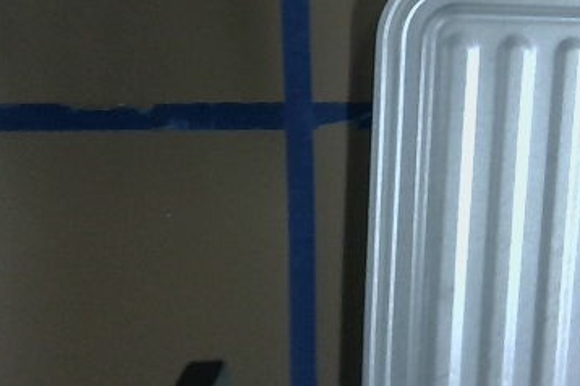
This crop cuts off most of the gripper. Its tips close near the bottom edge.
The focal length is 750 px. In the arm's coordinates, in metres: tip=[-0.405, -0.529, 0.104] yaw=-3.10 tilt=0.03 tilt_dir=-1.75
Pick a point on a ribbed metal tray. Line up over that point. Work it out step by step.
Ribbed metal tray: at (546, 88)
Where the gripper would land: (428, 232)
Offset right in the image ~ 0.043 m
Offset up in the image ~ 0.052 m
Image right, in the arm's axes = (cos(yaw), sin(yaw)) = (cos(-3.10), sin(-3.10)) = (-0.999, -0.042)
Image up, in the arm's axes = (-sin(yaw), cos(yaw)) = (0.042, -0.999)
Move = offset right * image right + offset up * image up = 0.043 * (-0.999, -0.042) + 0.052 * (0.042, -0.999) = (-0.041, -0.054) m
Goal = tip + move = (-0.405, -0.529) + (-0.041, -0.054) = (-0.446, -0.583) m
Length of the move = sqrt((-0.041)**2 + (-0.054)**2) = 0.068 m
Lined up to begin with (within 0.02 m)? 0.068 >= 0.02, so no
